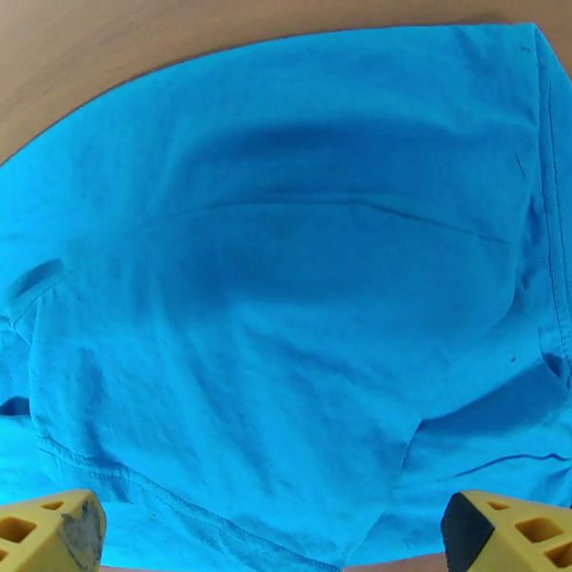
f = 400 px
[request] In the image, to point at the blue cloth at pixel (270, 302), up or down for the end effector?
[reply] up
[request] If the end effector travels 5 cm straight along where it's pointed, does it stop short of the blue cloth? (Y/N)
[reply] Y
